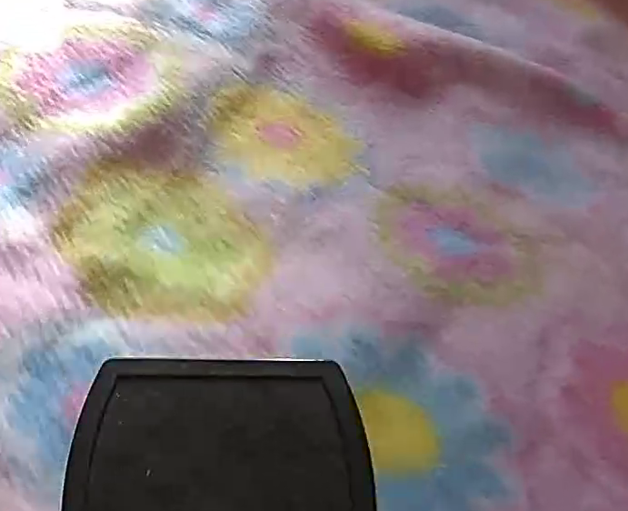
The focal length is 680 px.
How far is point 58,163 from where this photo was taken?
0.690ft

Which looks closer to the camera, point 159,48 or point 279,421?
point 279,421

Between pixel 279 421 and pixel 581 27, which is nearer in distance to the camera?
pixel 279 421

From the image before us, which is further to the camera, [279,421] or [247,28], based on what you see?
[247,28]

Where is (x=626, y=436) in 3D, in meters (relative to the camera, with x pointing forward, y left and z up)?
(0.179, -0.093, -0.049)

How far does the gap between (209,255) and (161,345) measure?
0.03 m

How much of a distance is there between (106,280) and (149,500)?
0.09 metres

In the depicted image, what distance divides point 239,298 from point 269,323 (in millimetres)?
12

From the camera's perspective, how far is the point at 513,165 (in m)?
0.24

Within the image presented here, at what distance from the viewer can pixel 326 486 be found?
11.7 centimetres

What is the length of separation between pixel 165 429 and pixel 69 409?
0.05 meters

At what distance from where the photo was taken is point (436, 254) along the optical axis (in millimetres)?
211

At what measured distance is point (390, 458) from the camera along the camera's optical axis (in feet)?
0.55

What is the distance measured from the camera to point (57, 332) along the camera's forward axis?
17.3cm

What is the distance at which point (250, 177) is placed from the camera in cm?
22.1

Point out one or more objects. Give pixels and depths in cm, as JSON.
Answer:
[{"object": "black compact", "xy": [219, 504], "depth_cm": 11.3}]

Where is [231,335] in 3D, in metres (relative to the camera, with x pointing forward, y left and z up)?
(0.182, 0.022, -0.022)

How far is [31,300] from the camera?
0.585ft
